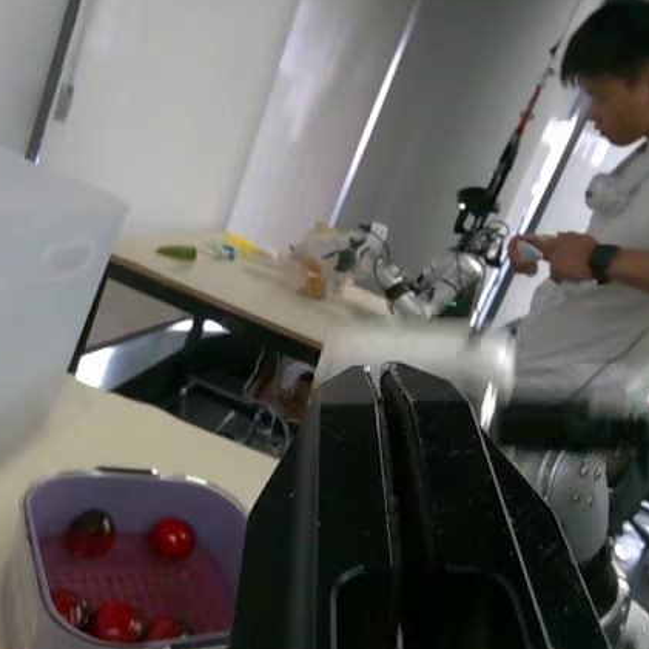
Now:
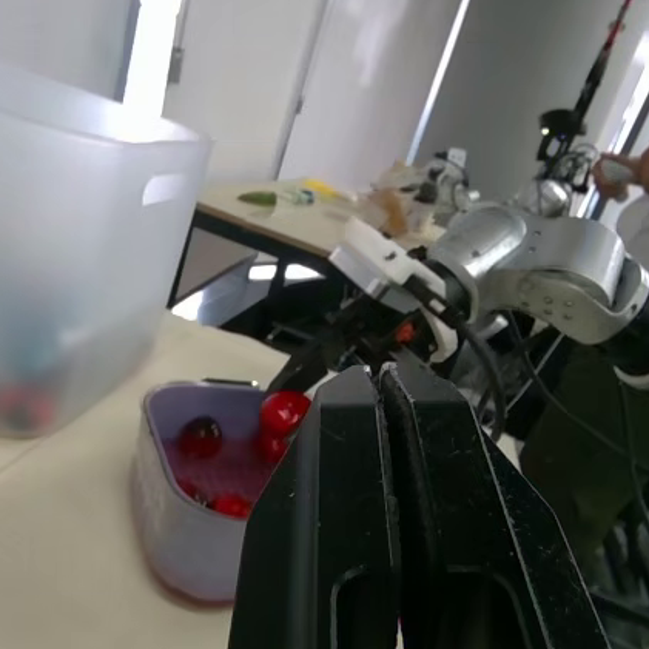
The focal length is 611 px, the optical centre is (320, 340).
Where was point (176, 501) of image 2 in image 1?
[49, 624]
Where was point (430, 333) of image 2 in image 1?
hidden
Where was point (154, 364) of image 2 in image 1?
[47, 440]
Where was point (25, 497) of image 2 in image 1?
out of view
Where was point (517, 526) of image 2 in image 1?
on the gripper
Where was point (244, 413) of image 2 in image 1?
[141, 505]
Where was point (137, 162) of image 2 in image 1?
[41, 230]
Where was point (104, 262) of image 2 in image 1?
out of view
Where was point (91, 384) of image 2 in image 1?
out of view
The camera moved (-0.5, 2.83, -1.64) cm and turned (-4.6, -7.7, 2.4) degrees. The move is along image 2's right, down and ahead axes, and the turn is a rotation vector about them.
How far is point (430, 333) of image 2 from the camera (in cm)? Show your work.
In image 1: hidden, so can't triangulate
Depth by eye ≈ 35.4 cm
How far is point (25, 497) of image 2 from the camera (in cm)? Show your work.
In image 1: out of view, so can't triangulate
Depth by eye ≈ 39.1 cm
